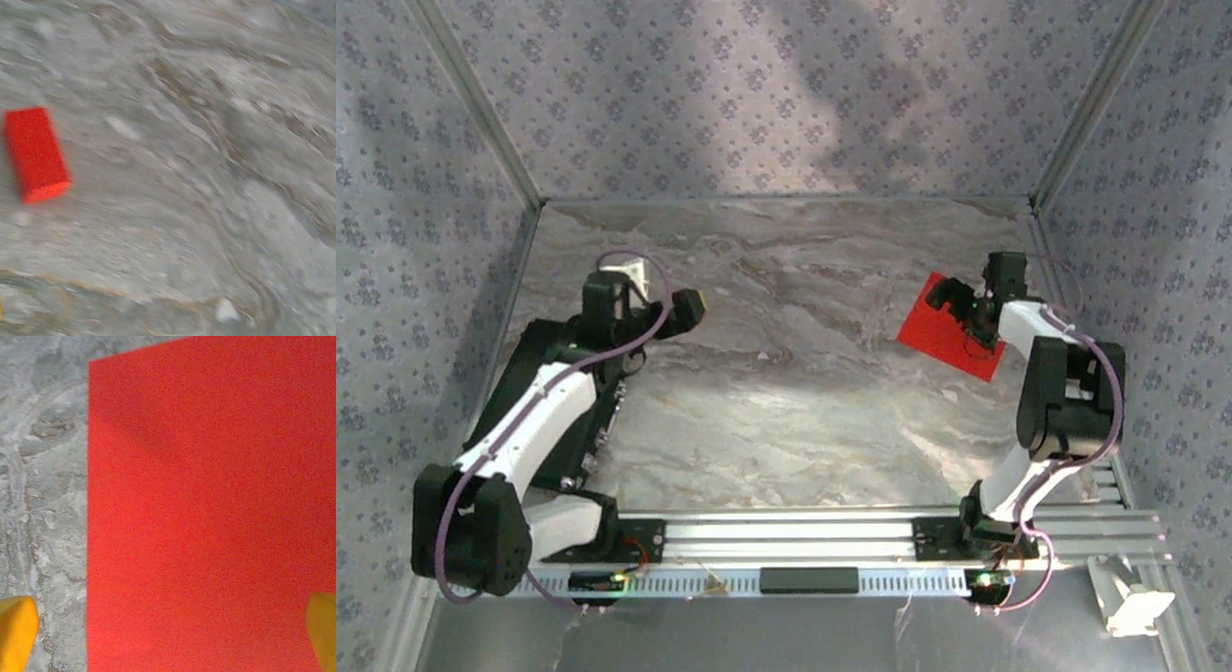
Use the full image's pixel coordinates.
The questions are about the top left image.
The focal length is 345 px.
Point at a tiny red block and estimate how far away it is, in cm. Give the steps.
Position in the image: (37, 152)
Edge pixels: (21, 109), (49, 199)
Apparent span = √((49 − 21)² + (199 − 109)²) = 94 px
Real span ≈ 6.5 cm
Depth = focal length × real span / apparent span = 345 × 6.5 / 94 = 23.9 cm
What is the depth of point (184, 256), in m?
0.287
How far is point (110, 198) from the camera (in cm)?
27.5
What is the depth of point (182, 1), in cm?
40.3
